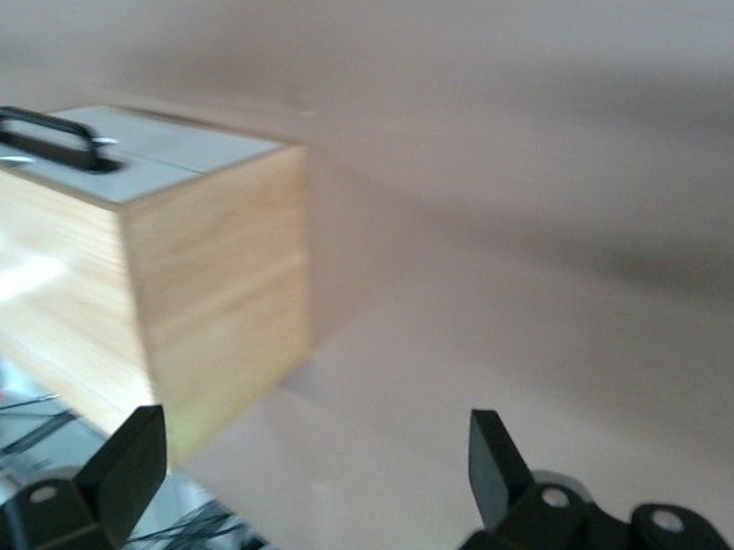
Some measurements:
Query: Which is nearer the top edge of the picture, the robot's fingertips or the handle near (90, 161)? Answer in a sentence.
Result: The handle near (90, 161) is closer to the top edge than the robot's fingertips.
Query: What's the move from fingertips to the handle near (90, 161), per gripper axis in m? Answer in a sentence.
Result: To touch the handle, the robot must shift its gripper 0.200 metres to the left, 0.086 metres up and 0.263 metres forward.
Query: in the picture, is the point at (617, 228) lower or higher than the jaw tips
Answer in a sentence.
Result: In the picture, the point at (617, 228) appears higher than the jaw tips.
